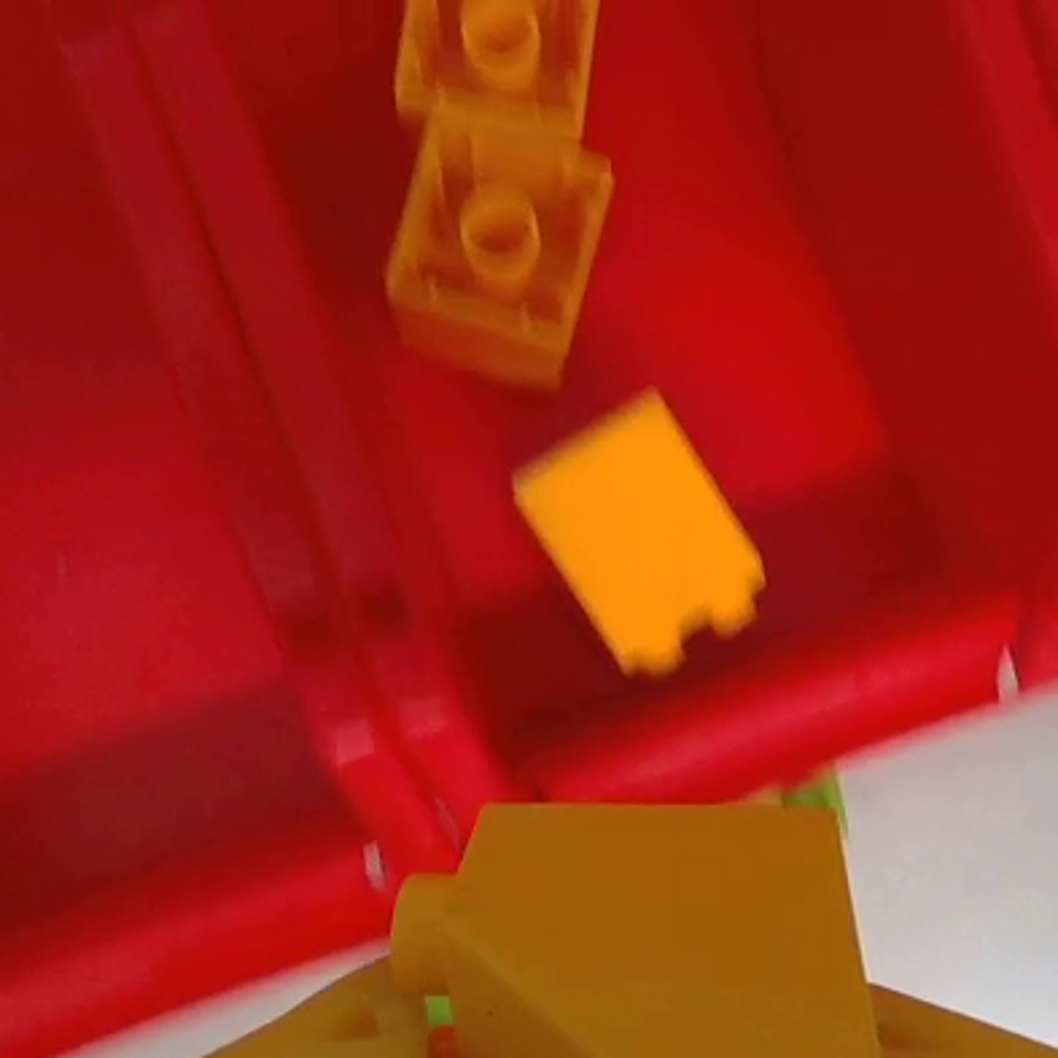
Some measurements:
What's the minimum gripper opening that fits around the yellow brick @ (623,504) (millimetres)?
About 32 mm, judging by the image.

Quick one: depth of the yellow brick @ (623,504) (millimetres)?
Roughly 191 mm.

